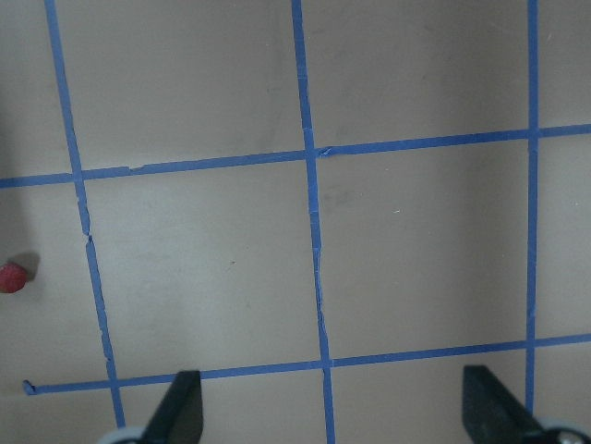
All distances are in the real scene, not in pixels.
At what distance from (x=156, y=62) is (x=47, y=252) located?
0.234 m

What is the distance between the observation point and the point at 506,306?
487 mm

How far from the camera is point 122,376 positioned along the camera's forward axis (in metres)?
0.487

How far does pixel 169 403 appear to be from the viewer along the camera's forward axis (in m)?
0.122

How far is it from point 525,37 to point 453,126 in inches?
4.46

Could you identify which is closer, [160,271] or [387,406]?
[160,271]

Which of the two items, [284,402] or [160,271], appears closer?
[160,271]

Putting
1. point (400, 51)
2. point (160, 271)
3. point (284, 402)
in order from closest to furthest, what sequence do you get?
1. point (400, 51)
2. point (160, 271)
3. point (284, 402)

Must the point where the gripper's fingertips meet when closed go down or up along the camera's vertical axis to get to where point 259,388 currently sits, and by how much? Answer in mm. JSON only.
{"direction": "down", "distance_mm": 132}

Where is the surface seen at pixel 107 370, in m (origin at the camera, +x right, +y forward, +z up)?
(-0.215, 0.485, -0.166)

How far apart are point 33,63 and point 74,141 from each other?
8.5cm

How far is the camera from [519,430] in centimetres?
10.9

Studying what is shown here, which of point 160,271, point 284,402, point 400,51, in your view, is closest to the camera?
point 400,51

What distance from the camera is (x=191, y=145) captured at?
1.470 ft

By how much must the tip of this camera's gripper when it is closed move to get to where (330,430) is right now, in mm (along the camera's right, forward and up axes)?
(27, 347, -187)

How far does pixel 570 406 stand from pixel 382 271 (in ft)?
0.941

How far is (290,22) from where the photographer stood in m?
0.430

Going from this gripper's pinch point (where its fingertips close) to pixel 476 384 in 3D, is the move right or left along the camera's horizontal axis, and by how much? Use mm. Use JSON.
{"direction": "right", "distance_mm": 44}

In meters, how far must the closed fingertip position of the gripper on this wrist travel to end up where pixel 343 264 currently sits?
0.316

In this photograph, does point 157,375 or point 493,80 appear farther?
point 157,375

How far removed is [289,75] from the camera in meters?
0.439

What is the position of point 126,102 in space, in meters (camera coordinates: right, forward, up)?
(-0.174, 0.439, 0.124)

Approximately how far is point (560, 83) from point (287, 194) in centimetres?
30.9

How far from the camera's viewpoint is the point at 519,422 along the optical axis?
0.363 ft

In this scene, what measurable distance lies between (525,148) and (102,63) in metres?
0.450

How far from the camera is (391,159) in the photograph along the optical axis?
0.456 m

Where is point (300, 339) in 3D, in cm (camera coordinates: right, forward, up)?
(0.4, 48.7, -13.1)
